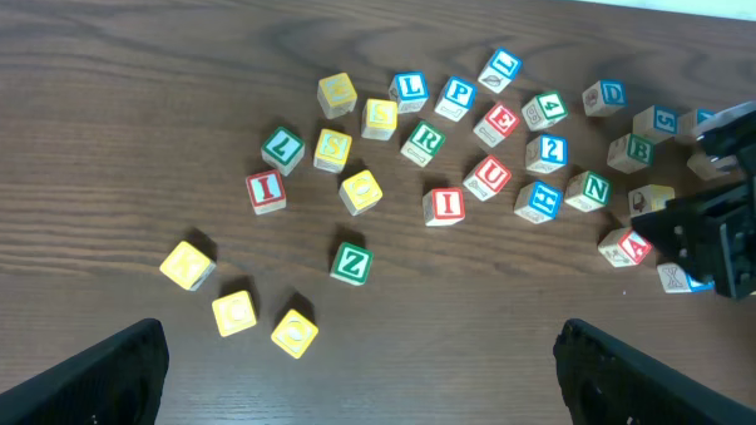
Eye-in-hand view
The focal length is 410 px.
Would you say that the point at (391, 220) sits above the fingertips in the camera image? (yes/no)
yes

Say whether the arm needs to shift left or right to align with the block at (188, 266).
left

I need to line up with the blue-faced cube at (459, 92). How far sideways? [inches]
right: 4.2 in

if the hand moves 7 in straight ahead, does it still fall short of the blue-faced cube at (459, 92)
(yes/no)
yes

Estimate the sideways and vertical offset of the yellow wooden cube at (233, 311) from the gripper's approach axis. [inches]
left: 4.0 in, down: 6.3 in

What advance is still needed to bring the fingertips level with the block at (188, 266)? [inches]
8.2 in

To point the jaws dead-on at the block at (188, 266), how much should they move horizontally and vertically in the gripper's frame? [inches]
left: 5.5 in, down: 5.0 in

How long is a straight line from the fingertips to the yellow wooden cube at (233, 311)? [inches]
10.5 in

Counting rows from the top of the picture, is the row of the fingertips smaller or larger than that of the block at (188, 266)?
larger

